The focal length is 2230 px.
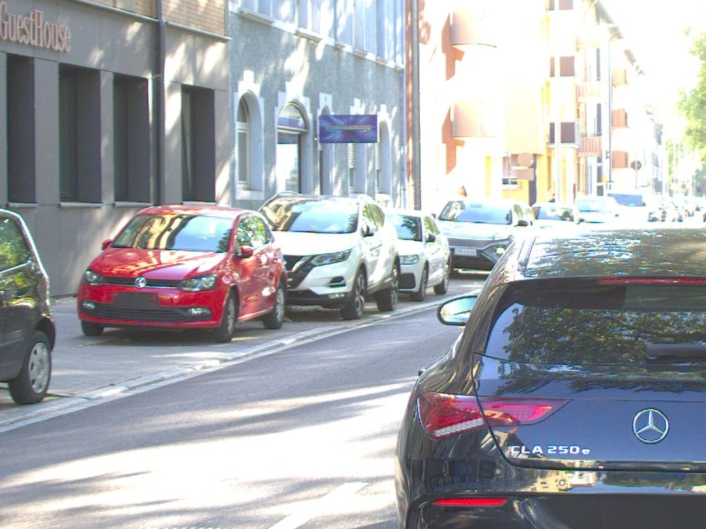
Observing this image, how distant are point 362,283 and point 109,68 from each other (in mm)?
6920

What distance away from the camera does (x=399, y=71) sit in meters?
55.8

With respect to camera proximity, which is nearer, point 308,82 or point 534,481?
point 534,481

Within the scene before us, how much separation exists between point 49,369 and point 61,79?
559 inches

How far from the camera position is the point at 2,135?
2865 cm

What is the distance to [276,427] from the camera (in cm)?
1511

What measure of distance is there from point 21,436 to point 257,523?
494 centimetres

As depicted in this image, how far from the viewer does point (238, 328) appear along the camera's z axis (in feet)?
79.1

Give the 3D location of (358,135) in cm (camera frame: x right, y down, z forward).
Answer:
(13, -276, 4797)

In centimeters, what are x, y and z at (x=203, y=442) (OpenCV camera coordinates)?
(-95, 113, 1428)

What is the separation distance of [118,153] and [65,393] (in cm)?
1578

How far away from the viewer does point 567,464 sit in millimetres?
6804

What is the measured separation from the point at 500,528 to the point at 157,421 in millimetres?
9271

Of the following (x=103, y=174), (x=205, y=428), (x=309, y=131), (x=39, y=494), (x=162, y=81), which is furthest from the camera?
(x=309, y=131)

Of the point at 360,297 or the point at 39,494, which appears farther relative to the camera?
the point at 360,297

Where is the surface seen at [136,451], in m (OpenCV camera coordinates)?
(-1.35, 1.16, 14.01)

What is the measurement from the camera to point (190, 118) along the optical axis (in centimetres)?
3660

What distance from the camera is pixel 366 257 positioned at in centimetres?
2850

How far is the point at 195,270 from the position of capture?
78.1 feet

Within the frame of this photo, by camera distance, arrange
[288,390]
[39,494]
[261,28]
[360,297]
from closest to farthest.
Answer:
1. [39,494]
2. [288,390]
3. [360,297]
4. [261,28]

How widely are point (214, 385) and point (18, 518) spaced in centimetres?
787

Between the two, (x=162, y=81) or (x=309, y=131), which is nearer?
(x=162, y=81)

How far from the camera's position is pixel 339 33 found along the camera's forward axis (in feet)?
159
